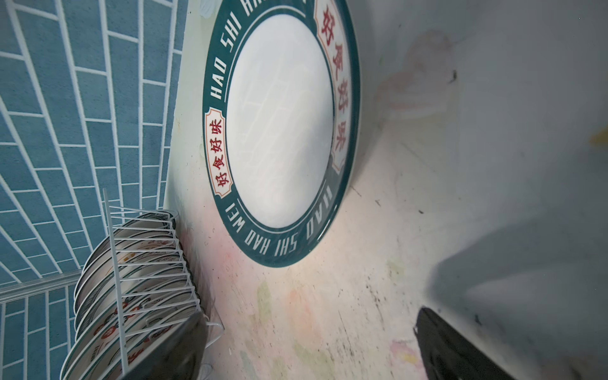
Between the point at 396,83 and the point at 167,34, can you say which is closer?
the point at 396,83

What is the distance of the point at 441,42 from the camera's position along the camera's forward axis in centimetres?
8.9

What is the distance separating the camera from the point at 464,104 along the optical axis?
0.086m

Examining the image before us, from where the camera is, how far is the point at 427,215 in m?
0.101

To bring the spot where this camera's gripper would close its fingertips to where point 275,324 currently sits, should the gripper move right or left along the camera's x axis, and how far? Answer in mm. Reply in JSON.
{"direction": "left", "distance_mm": 33}

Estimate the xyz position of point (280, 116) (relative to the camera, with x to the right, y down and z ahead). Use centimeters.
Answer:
(-2.3, -6.2, 17.2)

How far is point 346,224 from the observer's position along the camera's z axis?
13.6cm

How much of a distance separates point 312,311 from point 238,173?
0.145 meters

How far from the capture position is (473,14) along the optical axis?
0.267ft

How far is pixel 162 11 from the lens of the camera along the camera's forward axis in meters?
0.321

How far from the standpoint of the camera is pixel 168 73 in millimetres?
388

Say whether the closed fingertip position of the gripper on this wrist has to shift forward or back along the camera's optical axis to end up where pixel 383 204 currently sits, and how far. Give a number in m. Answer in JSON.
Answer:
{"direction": "forward", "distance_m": 0.022}

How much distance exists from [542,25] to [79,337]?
0.494m

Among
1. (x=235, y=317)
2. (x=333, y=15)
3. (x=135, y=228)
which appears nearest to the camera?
(x=333, y=15)

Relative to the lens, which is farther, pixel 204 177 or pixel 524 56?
pixel 204 177

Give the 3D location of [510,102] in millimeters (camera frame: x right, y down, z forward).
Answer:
(72, -32, 76)

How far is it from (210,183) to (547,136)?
0.794ft

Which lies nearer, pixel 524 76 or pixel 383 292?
pixel 524 76

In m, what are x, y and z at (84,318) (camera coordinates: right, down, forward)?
(-0.319, 0.158, 0.302)

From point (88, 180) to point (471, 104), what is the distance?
2.254ft

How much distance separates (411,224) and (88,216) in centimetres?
77.9

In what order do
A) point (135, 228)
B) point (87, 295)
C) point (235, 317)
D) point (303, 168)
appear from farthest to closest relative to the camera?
point (135, 228) > point (87, 295) > point (235, 317) > point (303, 168)

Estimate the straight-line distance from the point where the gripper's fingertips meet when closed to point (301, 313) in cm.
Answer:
9.6

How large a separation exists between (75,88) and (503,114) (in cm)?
53.6

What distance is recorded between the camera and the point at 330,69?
0.118m

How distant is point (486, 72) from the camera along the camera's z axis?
8.0 centimetres

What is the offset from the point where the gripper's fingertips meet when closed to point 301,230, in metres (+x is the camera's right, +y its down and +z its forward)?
(-0.004, -0.031, 0.051)
